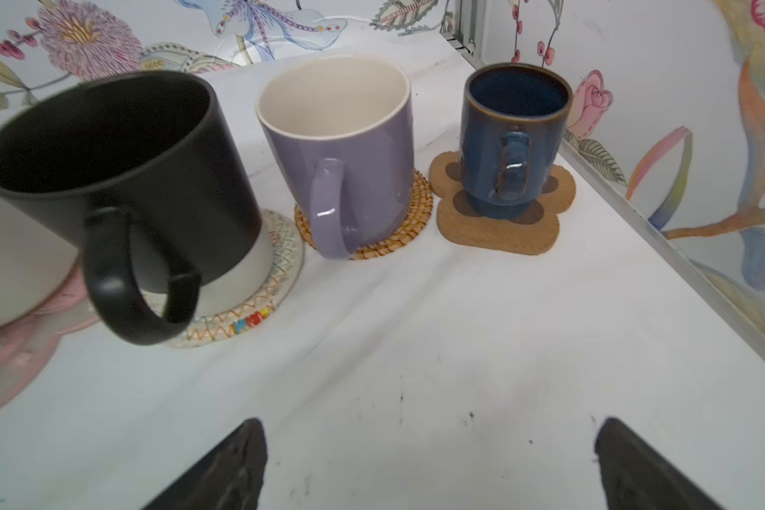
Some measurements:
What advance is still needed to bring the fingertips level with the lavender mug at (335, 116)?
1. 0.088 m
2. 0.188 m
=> 2.
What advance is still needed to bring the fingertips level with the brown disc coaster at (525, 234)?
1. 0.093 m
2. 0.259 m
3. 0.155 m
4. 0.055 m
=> 3.
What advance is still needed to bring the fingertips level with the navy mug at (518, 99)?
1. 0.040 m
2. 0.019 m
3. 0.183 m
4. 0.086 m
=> 3.
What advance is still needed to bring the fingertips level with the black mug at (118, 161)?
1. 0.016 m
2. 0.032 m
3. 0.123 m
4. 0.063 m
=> 3.
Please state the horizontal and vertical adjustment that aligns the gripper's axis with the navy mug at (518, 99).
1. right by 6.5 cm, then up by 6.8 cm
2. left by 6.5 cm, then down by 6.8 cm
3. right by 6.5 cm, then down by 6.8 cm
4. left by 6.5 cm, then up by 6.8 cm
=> 1.
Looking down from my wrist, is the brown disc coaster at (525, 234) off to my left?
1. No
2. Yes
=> 1.
